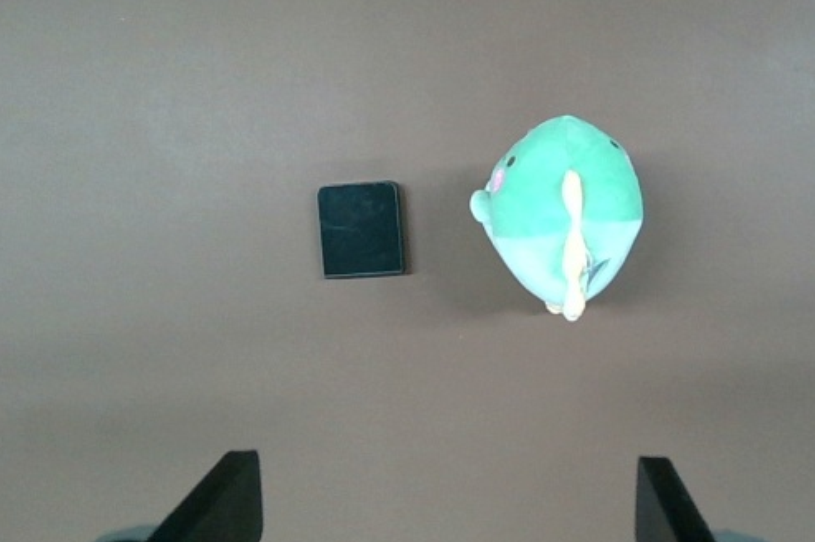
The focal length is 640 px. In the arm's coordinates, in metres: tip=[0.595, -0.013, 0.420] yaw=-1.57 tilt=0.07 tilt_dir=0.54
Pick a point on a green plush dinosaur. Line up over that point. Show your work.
Green plush dinosaur: at (561, 204)
Going straight down, the gripper lands at: (498, 278)
Gap right in the picture ≈ 0.045 m
Gap up in the picture ≈ 0.068 m
Picture right, in the arm's axes = (cos(yaw), sin(yaw)) = (cos(-1.57), sin(-1.57)) = (0.001, -1.000)
Picture up, in the arm's axes = (-sin(yaw), cos(yaw)) = (1.000, 0.001)
Move = gap right · picture right + gap up · picture up = 0.045 · (0.001, -1.000) + 0.068 · (1.000, 0.001) = (0.068, -0.045) m
Target = tip + move = (0.595, -0.013) + (0.068, -0.045) = (0.663, -0.058) m
Length of the move = √(0.068² + (-0.045)²) = 0.082 m
Lined up to begin with (within 0.02 m)? 0.082 ≥ 0.02, so no
